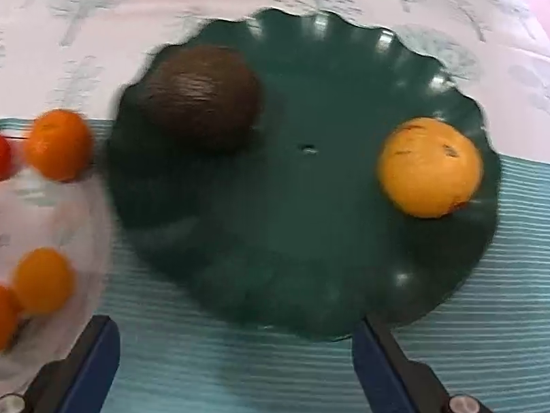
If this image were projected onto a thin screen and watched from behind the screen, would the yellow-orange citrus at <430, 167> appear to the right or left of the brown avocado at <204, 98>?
left
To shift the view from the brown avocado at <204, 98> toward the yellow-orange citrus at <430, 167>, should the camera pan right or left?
right
